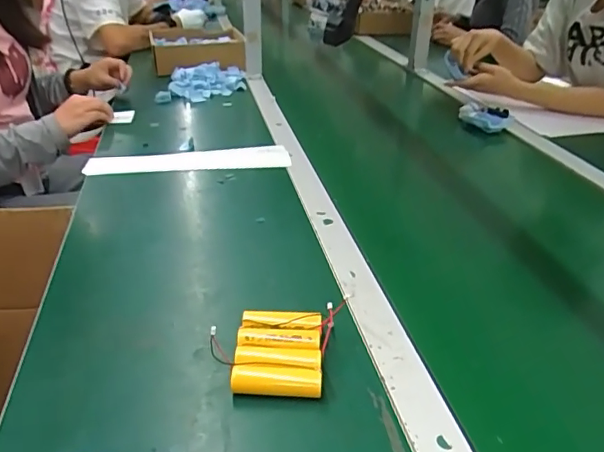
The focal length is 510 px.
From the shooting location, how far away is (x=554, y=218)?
1.208 meters

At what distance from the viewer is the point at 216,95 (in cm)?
113.9

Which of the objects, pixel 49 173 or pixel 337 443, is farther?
pixel 49 173

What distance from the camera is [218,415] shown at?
0.395 metres

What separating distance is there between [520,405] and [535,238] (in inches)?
16.79

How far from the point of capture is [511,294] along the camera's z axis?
51.58 inches

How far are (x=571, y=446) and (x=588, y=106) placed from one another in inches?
30.86

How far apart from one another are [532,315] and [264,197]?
899 mm

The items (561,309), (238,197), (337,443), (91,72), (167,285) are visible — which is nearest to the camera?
(337,443)

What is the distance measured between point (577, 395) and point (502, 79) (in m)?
0.760

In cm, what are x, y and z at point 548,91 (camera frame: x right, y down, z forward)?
(52.1, -28.4, 107.6)

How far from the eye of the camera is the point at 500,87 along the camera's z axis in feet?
3.561

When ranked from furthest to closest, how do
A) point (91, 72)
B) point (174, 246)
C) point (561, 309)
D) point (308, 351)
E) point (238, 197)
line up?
point (561, 309)
point (91, 72)
point (238, 197)
point (174, 246)
point (308, 351)

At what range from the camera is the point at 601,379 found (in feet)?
3.870

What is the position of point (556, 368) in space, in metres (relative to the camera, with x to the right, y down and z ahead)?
(0.626, 0.350, 1.249)

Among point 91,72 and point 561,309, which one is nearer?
point 91,72

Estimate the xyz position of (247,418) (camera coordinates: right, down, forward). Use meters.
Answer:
(-0.043, 0.151, 0.397)

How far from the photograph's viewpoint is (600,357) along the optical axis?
118.5 cm

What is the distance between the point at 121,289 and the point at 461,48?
0.866 metres

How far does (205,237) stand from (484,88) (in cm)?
75.4

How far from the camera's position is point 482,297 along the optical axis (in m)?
1.354

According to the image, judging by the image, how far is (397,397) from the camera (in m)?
0.411

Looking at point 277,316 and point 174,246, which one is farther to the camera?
point 174,246
